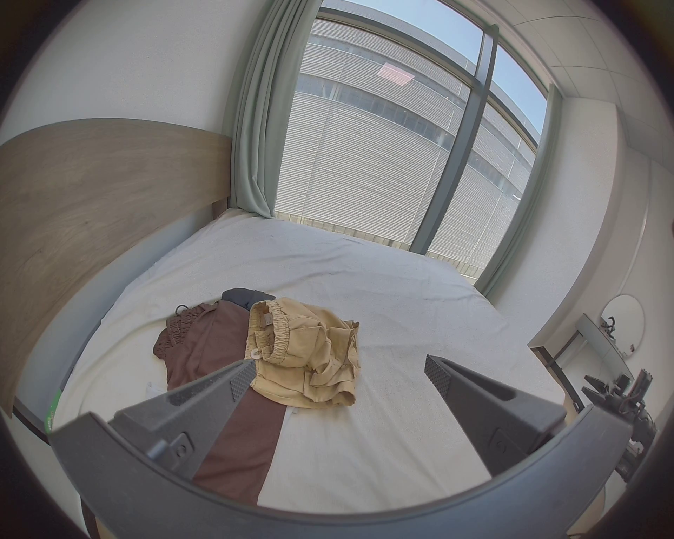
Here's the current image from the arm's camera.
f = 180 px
When the surface at x=221, y=290 and the surface at x=172, y=220 are compared by distance to the camera, the closer is the surface at x=221, y=290.
In terms of distance to the camera, between the surface at x=343, y=252 and the surface at x=319, y=401 the larger belongs to the surface at x=343, y=252.
Measured point to point, the surface at x=221, y=290 and the surface at x=308, y=122 are 117.9 cm apart.
Straight-line distance, the surface at x=319, y=401 to the surface at x=392, y=227: 144.4 cm.
Measured in 3D, the distance from the surface at x=343, y=252 to the surface at x=172, y=220 is 87.2 cm.
The depth of the surface at x=195, y=237 is 71.2 cm.
